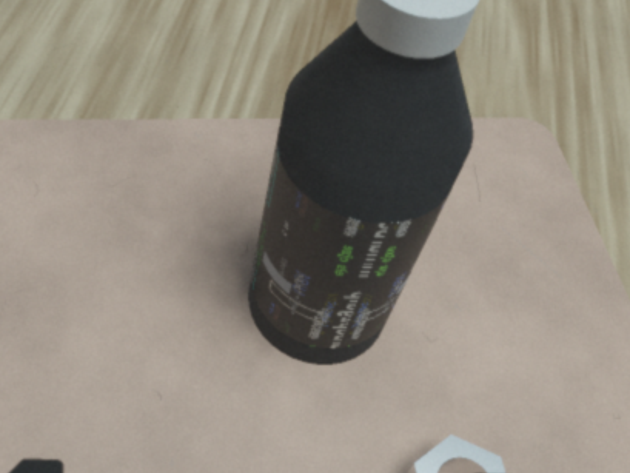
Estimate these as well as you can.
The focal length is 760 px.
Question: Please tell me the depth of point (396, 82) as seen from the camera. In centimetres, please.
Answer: 20.4cm

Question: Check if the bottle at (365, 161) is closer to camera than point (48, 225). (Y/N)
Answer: Y

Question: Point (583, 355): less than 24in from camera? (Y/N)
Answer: Y

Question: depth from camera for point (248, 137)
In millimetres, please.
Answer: 374mm

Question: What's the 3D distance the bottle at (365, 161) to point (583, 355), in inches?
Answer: 6.7in

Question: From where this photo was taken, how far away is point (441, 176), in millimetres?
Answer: 224mm

